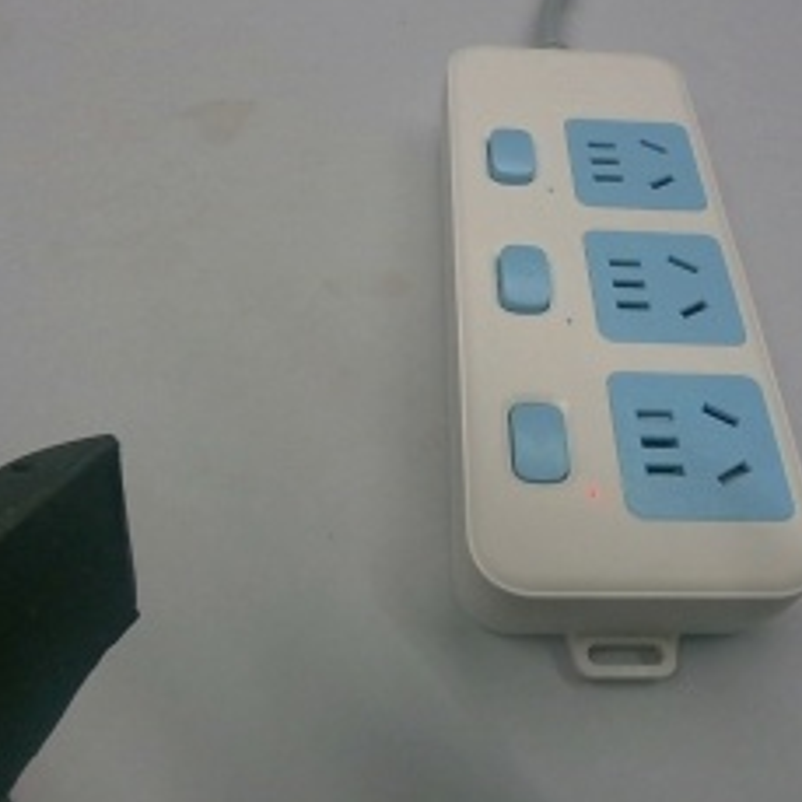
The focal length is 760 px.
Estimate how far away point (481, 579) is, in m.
0.142
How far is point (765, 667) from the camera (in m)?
0.162
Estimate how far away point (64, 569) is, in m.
0.078
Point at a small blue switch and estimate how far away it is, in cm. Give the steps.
Position in the image: (537, 443)
Edges: (509, 443), (565, 443)
Span in the image = 565 - 509 = 56 px
Physical span ≈ 1.1 cm
Depth = focal length · physical span / span in the image = 760 · 1.1 / 56 = 14.9 cm
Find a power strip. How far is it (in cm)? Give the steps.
Position in the image: (628, 323)
Edges: (453, 366), (765, 360)
Span in the image = √((765 - 453)² + (366 - 360)²) = 312 px
Physical span ≈ 6.9 cm
Depth = focal length · physical span / span in the image = 760 · 6.9 / 312 = 16.8 cm
